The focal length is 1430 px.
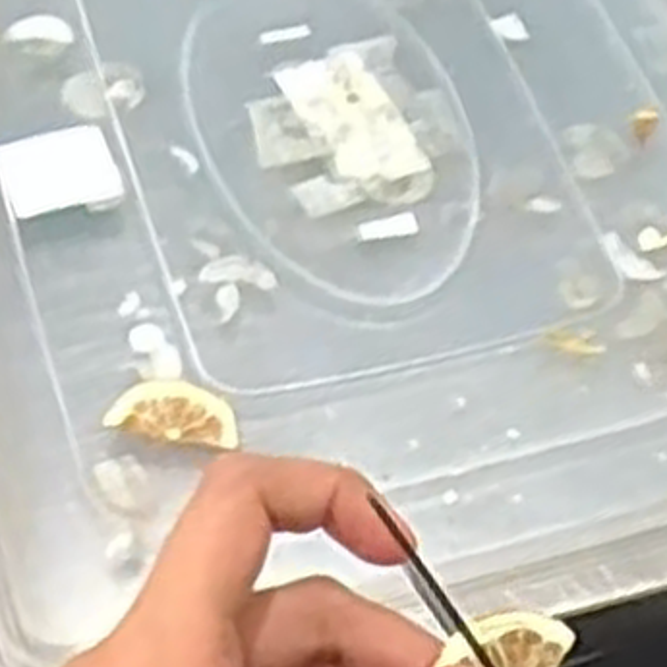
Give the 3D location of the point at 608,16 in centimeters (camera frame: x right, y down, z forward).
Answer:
(9.9, -11.3, 53.0)

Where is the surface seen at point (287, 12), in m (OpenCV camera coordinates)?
(-0.017, -0.114, 0.530)

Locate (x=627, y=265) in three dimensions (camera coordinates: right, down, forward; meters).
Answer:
(0.093, -0.021, 0.456)

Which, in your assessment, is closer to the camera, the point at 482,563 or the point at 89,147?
the point at 482,563

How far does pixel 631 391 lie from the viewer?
427mm

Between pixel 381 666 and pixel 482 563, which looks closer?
pixel 381 666

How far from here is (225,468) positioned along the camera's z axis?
0.928 feet

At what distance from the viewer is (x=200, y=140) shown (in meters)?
0.485

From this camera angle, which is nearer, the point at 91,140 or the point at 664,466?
the point at 664,466

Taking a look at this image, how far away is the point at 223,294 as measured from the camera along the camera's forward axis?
0.442 meters

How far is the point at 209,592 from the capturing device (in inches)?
10.51

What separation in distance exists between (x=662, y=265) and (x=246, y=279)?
13.1 centimetres

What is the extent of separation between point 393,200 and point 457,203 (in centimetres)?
2.1

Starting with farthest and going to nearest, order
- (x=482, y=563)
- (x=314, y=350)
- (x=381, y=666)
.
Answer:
(x=314, y=350) > (x=482, y=563) > (x=381, y=666)

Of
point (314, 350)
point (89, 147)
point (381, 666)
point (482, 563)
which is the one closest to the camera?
point (381, 666)

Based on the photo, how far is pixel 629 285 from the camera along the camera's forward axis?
452 mm

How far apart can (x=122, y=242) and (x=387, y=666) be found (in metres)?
0.206

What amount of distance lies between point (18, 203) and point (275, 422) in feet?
0.380

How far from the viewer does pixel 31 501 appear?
0.399m

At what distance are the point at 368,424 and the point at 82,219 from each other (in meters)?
0.118

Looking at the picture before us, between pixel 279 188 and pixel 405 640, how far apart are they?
21.3 centimetres

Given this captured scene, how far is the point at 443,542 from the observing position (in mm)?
391

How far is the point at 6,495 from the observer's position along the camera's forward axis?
40.0 cm
